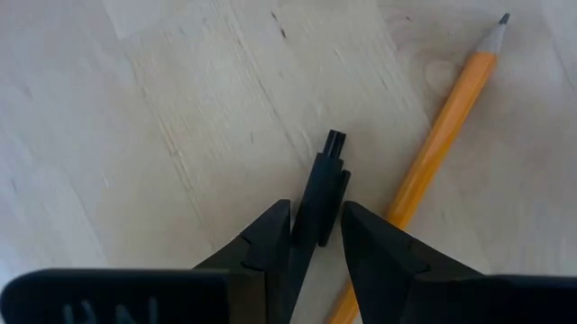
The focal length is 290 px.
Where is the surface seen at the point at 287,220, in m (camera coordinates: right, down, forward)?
(-0.001, 0.017, 0.091)

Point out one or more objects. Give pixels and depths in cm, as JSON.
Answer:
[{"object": "black pen", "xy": [317, 202], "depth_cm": 10.3}, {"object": "orange pencil", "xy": [433, 157], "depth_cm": 9.9}]

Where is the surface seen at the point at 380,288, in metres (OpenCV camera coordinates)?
(0.022, 0.030, 0.071)

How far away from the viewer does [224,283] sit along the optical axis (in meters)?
0.035

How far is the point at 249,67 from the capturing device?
0.355ft

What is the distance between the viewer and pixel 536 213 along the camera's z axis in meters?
0.099

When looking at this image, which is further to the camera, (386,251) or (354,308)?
(354,308)

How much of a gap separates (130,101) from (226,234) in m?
0.065

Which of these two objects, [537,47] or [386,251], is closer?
[386,251]

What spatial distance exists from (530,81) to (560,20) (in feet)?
0.068

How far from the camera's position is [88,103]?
11.7 centimetres

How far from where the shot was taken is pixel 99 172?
0.119 meters

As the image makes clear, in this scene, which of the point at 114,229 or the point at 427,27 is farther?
the point at 114,229

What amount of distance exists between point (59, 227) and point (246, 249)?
0.344 feet

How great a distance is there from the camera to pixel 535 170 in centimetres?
9.8

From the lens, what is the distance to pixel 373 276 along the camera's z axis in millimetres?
75

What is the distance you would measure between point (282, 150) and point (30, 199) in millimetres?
112

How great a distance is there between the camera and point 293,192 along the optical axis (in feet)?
0.359
